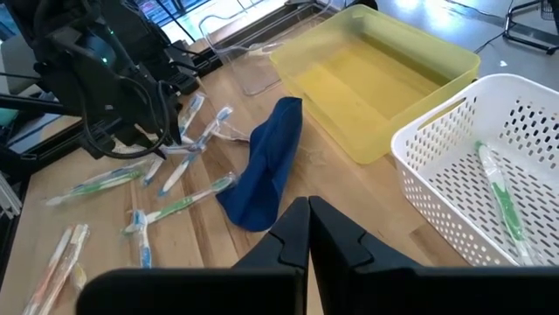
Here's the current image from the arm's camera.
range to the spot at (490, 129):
31.7 cm
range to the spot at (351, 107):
43.4 cm
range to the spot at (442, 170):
32.5 cm
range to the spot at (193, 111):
54.8 cm
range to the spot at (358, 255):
6.1 cm
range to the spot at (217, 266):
34.2 cm
